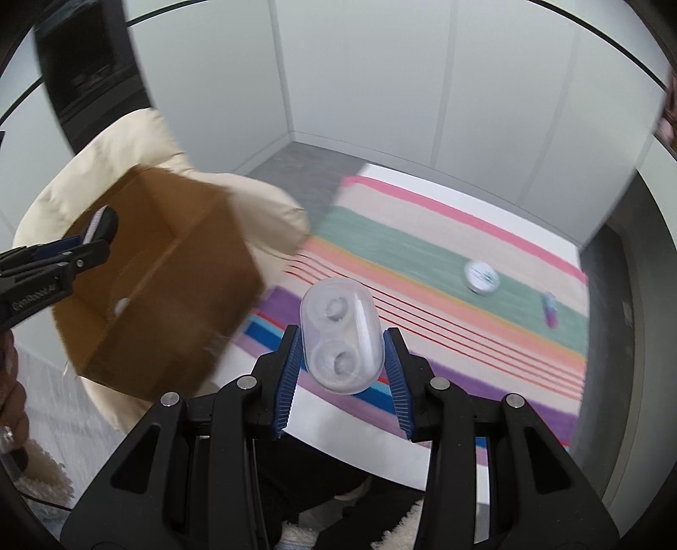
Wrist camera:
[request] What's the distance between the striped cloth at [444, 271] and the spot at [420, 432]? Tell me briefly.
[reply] The Euclidean distance from the striped cloth at [444, 271] to the spot at [420, 432] measures 14.6 in.
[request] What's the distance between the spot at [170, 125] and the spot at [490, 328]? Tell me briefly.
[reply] The Euclidean distance from the spot at [170, 125] to the spot at [490, 328] measures 49.0 in.
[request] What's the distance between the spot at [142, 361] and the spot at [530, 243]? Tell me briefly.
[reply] The Euclidean distance from the spot at [142, 361] to the spot at [530, 243] measures 26.1 in.
